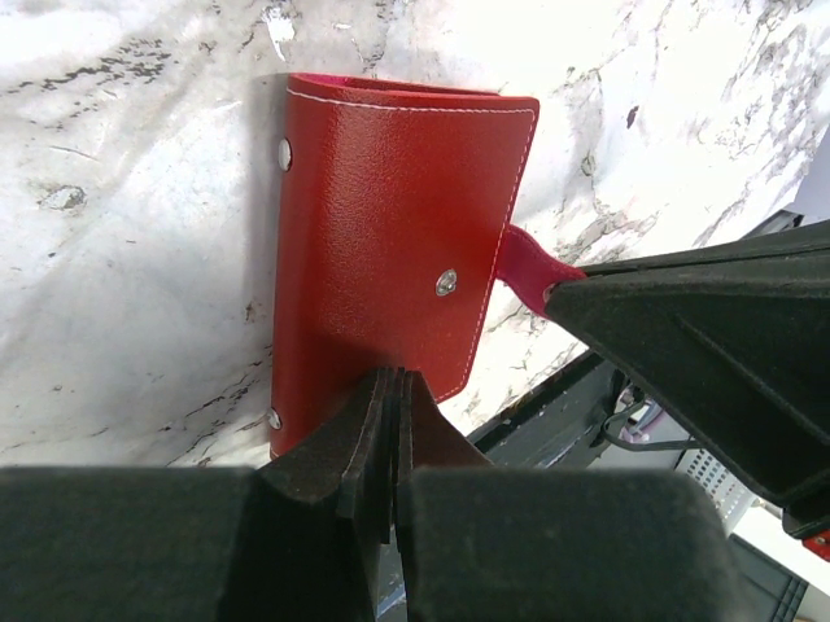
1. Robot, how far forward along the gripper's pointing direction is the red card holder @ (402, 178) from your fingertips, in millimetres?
Around 18 millimetres forward.
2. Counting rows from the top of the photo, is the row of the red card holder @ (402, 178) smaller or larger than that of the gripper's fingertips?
The row number is smaller for the red card holder @ (402, 178).
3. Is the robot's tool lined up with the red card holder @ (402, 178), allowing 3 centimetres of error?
no
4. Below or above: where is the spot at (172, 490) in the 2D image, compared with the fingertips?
The spot at (172, 490) appears below the fingertips in the 2D image.
